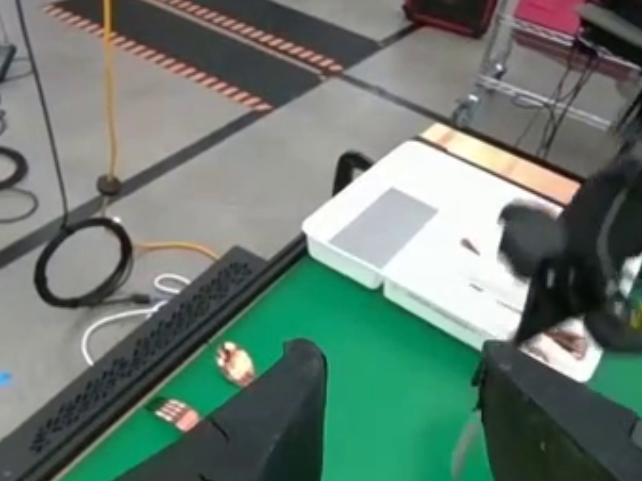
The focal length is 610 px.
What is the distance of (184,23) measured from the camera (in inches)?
132.42

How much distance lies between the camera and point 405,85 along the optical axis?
10.237 ft

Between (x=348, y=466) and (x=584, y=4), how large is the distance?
1158 mm

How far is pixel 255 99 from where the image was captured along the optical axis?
2852 mm

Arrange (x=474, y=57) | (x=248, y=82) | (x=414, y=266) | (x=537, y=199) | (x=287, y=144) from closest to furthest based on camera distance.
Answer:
(x=414, y=266) < (x=537, y=199) < (x=287, y=144) < (x=248, y=82) < (x=474, y=57)

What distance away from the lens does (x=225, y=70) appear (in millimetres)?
3025

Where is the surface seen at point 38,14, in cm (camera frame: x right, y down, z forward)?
(-142.2, -114.2, 320.3)

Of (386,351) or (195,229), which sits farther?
(195,229)

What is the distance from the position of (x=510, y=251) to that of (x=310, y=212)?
1780 millimetres

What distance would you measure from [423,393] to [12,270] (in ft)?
5.239

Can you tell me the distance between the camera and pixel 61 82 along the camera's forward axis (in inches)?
108.27

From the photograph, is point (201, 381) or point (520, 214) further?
point (201, 381)

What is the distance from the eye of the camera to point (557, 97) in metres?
2.780

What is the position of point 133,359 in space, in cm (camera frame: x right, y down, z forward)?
(-19.9, 12.7, 65.4)

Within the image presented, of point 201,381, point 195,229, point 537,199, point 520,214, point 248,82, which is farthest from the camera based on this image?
point 248,82

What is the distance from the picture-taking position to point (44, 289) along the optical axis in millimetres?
1627

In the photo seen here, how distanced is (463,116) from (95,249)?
172.6 cm

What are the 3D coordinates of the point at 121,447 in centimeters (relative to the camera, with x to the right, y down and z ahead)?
(-18.8, 19.6, 57.7)

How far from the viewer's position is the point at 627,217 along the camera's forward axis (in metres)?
0.414

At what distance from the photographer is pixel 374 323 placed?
28.85 inches

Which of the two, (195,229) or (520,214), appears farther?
(195,229)

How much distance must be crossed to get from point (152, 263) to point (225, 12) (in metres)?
2.074
